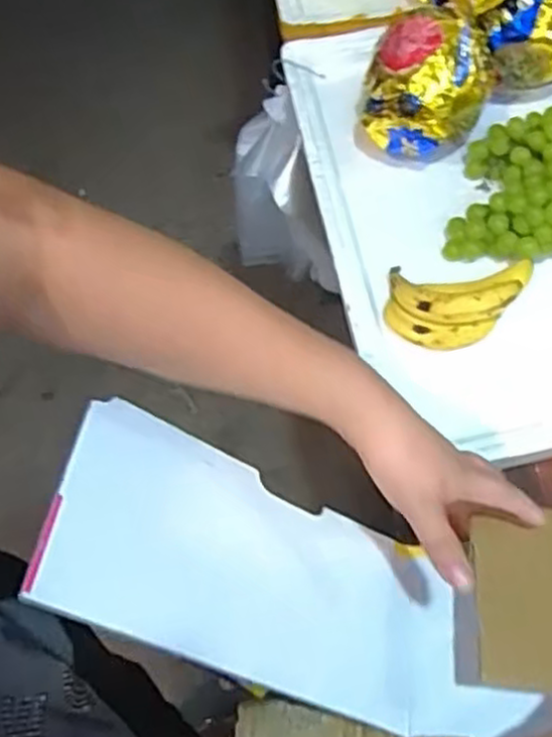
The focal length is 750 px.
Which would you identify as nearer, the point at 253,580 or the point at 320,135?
the point at 253,580

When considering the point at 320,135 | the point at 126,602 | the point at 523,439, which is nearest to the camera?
the point at 126,602

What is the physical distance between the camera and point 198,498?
1.725 feet

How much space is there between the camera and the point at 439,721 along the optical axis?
49.2 centimetres

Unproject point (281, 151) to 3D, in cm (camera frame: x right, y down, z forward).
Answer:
(1.4, -30.3, 107.7)

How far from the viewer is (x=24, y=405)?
1.778 meters

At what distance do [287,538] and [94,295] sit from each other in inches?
9.16

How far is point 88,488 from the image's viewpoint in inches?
20.11

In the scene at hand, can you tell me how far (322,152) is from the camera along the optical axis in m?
0.916

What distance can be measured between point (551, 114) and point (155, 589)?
69.1cm

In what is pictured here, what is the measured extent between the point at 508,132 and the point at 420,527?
57.8 cm

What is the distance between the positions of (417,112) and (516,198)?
14.3 centimetres

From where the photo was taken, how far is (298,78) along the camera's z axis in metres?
0.965

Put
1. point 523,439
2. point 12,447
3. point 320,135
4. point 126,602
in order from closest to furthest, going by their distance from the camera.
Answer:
point 126,602, point 523,439, point 320,135, point 12,447

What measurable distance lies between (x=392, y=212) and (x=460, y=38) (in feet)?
0.692

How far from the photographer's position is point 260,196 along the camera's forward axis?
1176 millimetres

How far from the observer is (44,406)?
1.785m

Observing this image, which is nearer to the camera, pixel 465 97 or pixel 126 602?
pixel 126 602

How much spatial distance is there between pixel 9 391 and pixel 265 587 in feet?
4.448

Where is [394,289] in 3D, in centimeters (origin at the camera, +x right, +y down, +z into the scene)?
(12.9, -8.3, 79.6)

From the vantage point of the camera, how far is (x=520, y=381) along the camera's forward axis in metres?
0.748

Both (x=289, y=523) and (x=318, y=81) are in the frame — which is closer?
(x=289, y=523)

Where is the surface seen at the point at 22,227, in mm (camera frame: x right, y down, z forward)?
(-112, -64, 368)
